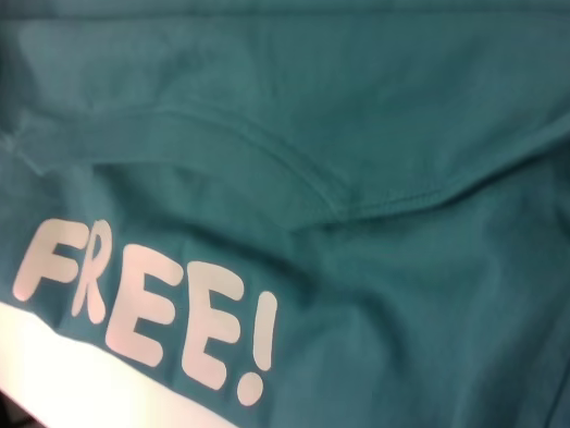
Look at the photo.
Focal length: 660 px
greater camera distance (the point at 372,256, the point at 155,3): The point at 155,3.
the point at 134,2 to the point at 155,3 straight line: 1.6 cm.
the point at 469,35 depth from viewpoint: 23.4 cm.
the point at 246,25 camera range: 29.3 cm.
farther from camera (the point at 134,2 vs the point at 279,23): The point at 134,2.
